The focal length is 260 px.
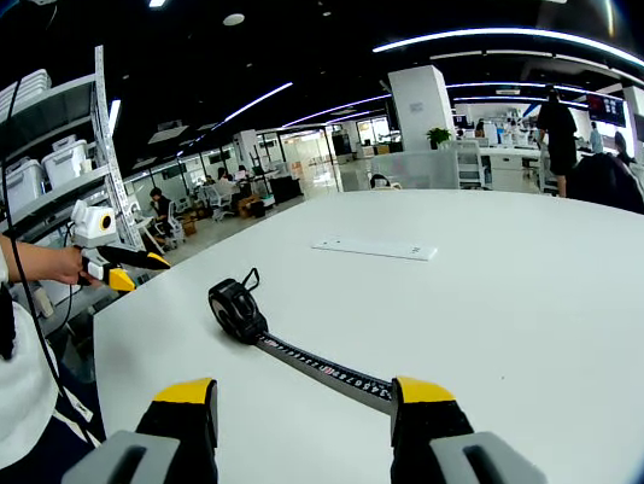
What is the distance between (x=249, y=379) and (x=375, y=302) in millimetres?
211

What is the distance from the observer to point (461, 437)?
0.048 meters

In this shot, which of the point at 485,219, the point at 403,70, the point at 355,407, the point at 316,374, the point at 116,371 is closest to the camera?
the point at 355,407

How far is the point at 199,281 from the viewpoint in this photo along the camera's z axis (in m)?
0.588

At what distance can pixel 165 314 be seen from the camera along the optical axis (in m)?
0.460

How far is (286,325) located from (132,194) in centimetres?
601.8

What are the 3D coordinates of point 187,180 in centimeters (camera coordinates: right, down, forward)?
(-309.1, -148.6, 522.8)

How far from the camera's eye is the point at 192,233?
4526mm

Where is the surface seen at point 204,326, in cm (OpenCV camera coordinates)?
(-20.6, 14.7, 39.6)

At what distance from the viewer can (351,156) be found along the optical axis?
5329 millimetres

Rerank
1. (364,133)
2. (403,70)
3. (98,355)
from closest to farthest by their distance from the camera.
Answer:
(98,355)
(403,70)
(364,133)

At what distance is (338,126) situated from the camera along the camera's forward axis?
5.283 meters

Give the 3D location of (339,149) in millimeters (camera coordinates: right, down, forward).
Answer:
(401, -2055, 5373)

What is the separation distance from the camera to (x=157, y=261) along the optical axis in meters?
0.375

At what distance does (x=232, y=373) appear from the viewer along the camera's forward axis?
0.280 m

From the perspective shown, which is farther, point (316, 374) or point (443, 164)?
point (443, 164)

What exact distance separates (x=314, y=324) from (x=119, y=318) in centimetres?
52.6

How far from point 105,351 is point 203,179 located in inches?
224.29

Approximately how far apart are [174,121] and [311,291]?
538.7 centimetres

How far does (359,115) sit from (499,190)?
148.77 inches

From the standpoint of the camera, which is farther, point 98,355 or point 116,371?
point 98,355

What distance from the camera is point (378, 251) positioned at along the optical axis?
0.528 meters

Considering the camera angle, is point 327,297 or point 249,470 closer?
point 249,470
